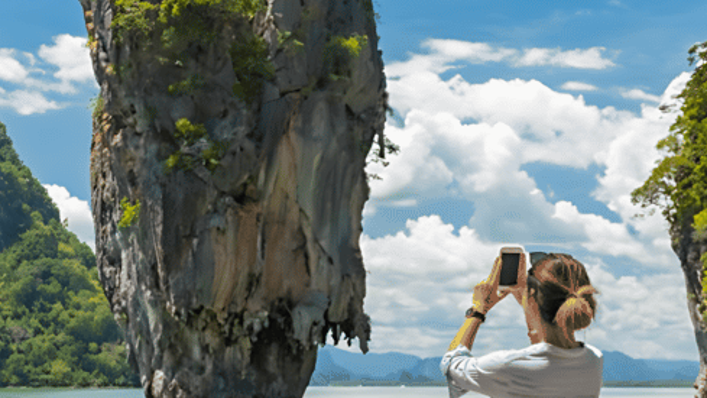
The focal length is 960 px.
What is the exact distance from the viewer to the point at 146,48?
23.9m

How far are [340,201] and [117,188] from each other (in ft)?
19.2

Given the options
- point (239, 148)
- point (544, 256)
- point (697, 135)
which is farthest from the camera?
point (697, 135)

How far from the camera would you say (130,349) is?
26551 mm

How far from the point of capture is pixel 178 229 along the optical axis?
78.4 ft

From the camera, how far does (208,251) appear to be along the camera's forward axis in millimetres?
23725

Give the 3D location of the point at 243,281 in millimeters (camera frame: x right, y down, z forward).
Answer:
(-2741, 2056, 24148)

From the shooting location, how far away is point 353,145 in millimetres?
25847

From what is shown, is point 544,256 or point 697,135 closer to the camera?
point 544,256

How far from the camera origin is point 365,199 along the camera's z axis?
87.3ft

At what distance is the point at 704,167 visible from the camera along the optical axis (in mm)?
27968

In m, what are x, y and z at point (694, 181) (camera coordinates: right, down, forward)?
(10.24, -0.52, 28.46)

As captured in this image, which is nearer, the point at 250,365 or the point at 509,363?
the point at 509,363

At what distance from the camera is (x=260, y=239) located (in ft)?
79.8

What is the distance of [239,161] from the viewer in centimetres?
2392

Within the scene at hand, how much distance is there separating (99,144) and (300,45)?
682 centimetres

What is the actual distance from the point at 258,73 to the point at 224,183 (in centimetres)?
296

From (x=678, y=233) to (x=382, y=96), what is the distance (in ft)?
36.5

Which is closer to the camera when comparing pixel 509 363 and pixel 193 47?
pixel 509 363

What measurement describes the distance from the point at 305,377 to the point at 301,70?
26.2 feet

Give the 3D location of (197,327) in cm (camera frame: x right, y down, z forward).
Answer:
(-391, 322, 2430)

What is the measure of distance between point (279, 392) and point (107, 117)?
855 centimetres

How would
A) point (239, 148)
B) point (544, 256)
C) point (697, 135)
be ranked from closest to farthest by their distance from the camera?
point (544, 256) → point (239, 148) → point (697, 135)
